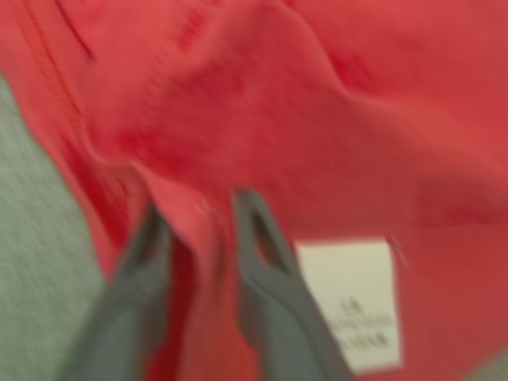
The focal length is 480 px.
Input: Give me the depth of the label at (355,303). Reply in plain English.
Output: It's about 0.129 m away.
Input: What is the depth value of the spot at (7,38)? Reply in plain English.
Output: Estimated at 0.125 m.
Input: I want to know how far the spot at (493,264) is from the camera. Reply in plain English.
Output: The camera is 0.157 m from the spot at (493,264).
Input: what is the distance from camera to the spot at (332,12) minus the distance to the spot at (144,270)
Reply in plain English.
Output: That's about 0.080 m.
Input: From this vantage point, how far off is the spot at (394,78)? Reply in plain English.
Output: About 0.167 m.
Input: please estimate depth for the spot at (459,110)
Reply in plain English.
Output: The camera is 0.172 m from the spot at (459,110).
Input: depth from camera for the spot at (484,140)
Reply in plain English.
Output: Its depth is about 0.169 m.
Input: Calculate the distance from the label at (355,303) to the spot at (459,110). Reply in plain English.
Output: Straight line: 0.085 m.
